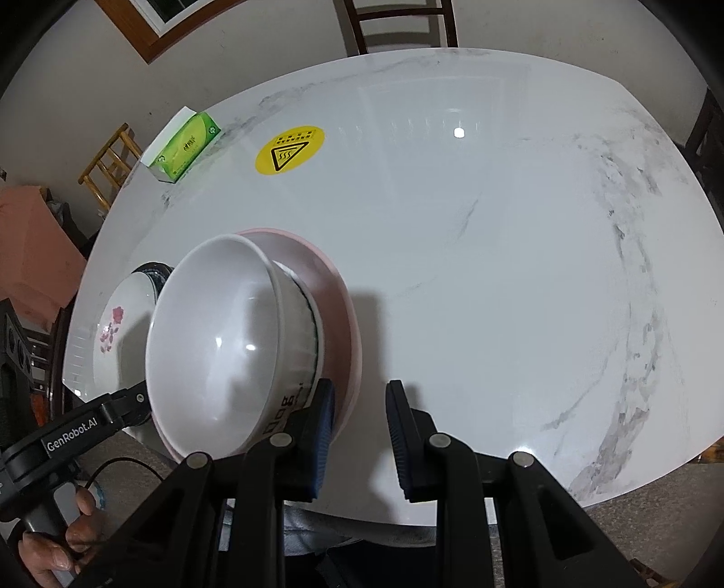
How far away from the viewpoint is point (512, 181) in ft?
0.693

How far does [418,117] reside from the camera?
0.268 m

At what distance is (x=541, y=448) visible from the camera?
144 mm

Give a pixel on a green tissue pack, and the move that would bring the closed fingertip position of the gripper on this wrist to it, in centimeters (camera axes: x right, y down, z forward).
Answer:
(185, 144), offset (-29.6, -32.5, 21.5)

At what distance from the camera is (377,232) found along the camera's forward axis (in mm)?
228

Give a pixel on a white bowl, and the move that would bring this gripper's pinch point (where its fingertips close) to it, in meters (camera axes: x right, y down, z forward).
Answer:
(217, 343), offset (-0.091, -0.017, 0.033)

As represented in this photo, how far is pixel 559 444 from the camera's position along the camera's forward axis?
14.1 cm

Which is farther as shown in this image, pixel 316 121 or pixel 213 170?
pixel 213 170

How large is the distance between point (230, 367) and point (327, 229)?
14.6cm

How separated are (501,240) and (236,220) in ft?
0.891

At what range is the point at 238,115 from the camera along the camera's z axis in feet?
1.304

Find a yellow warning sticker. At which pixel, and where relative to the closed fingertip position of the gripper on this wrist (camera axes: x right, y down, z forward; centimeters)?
[289,149], offset (-8.7, -24.3, 17.3)

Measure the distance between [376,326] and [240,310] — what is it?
0.314 feet

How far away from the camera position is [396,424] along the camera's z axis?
0.092m

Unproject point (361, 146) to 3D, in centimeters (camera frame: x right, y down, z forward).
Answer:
(0.5, -18.6, 27.0)

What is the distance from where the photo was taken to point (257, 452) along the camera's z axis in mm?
69

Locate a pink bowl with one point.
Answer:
(335, 308)

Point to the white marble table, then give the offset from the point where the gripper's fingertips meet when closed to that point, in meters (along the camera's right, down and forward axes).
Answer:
[497,253], offset (0.110, -0.084, 0.066)

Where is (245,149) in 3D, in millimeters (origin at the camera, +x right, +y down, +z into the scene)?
(-165, -242, 335)

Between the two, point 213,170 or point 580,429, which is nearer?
point 580,429

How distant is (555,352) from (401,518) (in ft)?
0.528

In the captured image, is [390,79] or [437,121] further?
[390,79]
